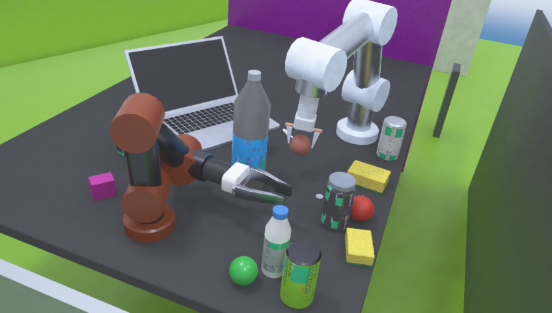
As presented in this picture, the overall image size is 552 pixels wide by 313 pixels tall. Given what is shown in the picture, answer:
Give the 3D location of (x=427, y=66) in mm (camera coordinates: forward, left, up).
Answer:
(2139, -709, 422)

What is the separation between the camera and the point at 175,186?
117.0 cm

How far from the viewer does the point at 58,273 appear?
1.662 m

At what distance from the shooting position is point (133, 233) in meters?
0.977

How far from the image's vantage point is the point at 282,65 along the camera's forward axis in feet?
6.482

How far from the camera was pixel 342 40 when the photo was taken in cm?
111.5

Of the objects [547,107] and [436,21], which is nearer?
[547,107]

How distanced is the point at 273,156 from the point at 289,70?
12.67 inches

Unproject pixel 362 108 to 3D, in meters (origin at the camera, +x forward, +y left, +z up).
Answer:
(1.401, -0.267, 0.147)

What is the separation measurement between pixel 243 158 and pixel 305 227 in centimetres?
22.8

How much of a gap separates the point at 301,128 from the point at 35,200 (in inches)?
25.99

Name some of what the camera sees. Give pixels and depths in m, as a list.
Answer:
- block (102, 186): 1.085 m
- jar (338, 201): 1.026 m
- bottle (276, 242): 0.887 m
- ball (300, 145): 1.181 m

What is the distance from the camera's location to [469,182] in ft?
7.990

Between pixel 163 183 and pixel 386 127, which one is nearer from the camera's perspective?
pixel 163 183

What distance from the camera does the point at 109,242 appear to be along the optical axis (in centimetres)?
98.2

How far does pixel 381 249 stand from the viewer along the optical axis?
1.927 meters

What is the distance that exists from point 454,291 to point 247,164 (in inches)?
43.51

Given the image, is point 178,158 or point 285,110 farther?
point 285,110
